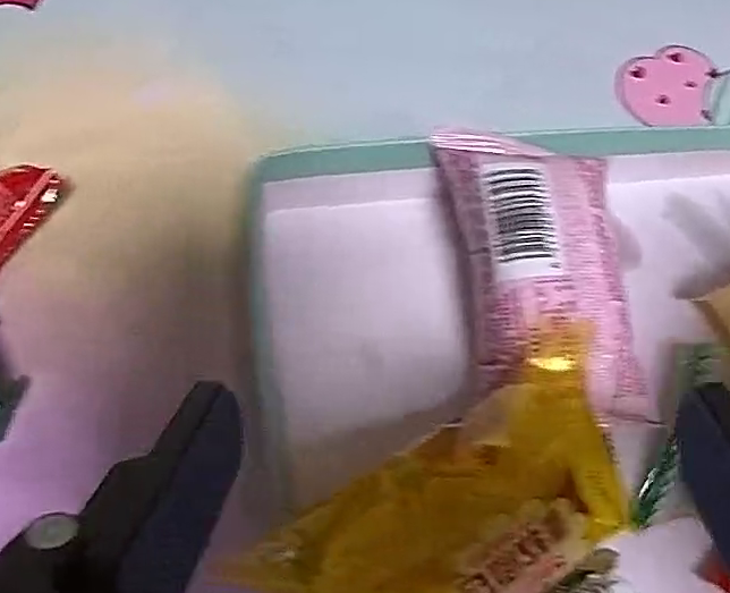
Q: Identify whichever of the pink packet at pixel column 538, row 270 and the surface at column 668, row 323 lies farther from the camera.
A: The surface at column 668, row 323
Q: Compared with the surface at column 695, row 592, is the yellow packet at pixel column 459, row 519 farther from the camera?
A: No
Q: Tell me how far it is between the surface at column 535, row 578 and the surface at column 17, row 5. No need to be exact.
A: 32 centimetres
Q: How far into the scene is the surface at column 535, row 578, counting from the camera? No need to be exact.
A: 15 centimetres
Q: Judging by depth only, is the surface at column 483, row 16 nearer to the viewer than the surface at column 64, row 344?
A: No
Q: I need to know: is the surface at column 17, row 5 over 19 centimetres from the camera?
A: Yes
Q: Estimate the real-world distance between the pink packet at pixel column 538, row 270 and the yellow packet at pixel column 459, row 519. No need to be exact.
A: 8 centimetres
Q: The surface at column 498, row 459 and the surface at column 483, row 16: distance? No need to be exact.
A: 23 centimetres
